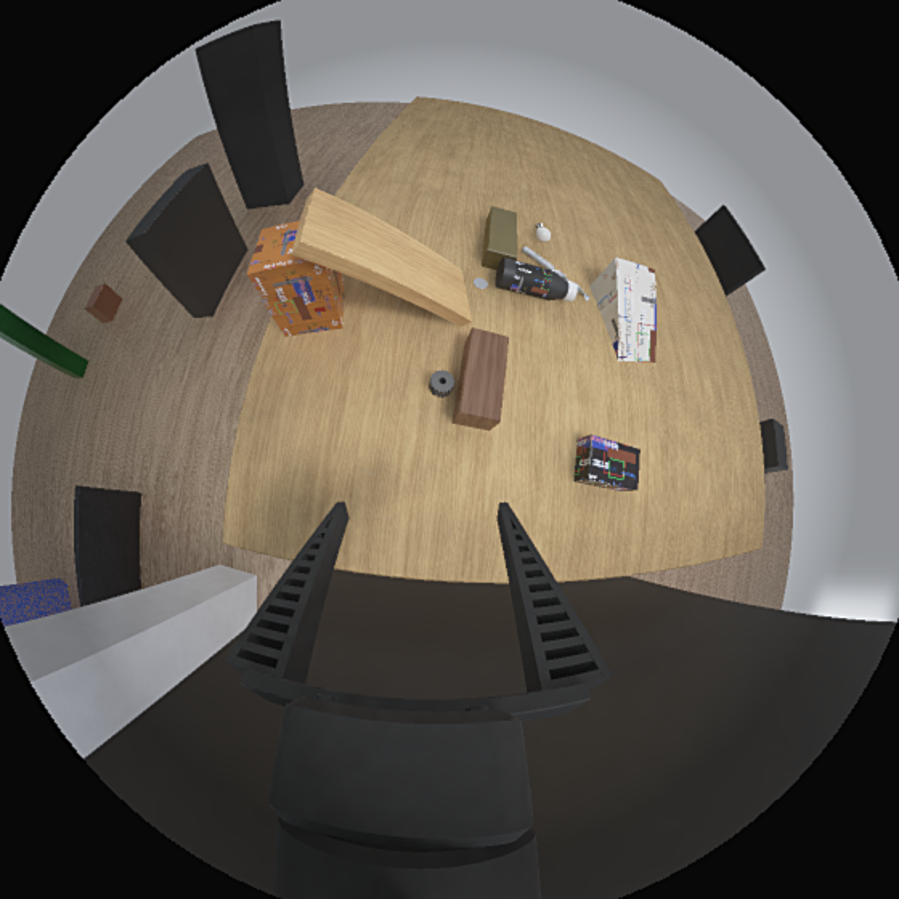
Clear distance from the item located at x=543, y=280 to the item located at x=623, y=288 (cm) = 5.9 cm
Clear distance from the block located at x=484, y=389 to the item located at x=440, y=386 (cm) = 0.6 cm
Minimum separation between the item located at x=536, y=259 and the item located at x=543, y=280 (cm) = 1.9 cm
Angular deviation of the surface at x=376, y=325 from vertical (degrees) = 90 degrees
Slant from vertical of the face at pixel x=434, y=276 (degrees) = 50 degrees
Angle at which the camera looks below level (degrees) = 77 degrees
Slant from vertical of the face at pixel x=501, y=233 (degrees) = 90 degrees
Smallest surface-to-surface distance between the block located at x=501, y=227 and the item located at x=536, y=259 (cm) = 1.7 cm
